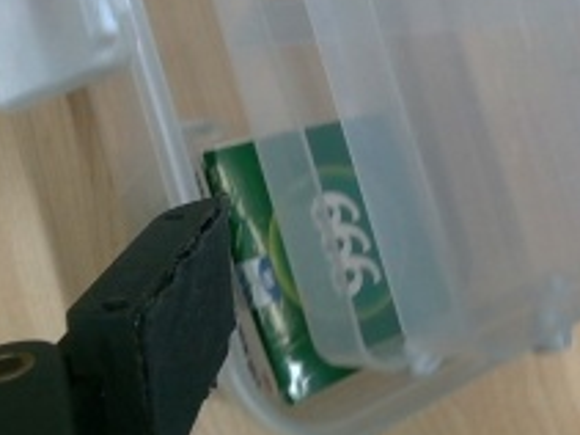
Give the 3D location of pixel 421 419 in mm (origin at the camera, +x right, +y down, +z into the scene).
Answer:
(67, 102, 296)

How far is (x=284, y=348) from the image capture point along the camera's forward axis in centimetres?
19.0

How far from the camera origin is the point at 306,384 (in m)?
0.190

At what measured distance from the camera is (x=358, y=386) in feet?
0.651

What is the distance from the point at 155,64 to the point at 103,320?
4.44 inches

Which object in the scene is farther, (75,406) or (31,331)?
(31,331)

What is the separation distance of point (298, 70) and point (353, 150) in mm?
106

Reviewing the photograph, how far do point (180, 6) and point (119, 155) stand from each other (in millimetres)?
79

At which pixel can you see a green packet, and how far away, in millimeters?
(306, 254), 198 millimeters

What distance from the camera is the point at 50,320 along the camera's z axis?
0.238 m

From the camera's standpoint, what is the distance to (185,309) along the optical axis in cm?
8.5

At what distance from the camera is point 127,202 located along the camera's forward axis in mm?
258

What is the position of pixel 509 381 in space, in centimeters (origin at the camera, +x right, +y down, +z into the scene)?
(12.4, 9.2, 32.5)

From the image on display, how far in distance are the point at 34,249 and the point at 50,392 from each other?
0.621 ft

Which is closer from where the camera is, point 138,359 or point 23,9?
point 138,359

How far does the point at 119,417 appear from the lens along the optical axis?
0.246 ft

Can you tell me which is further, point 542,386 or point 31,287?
point 542,386

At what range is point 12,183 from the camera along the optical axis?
24.2 cm
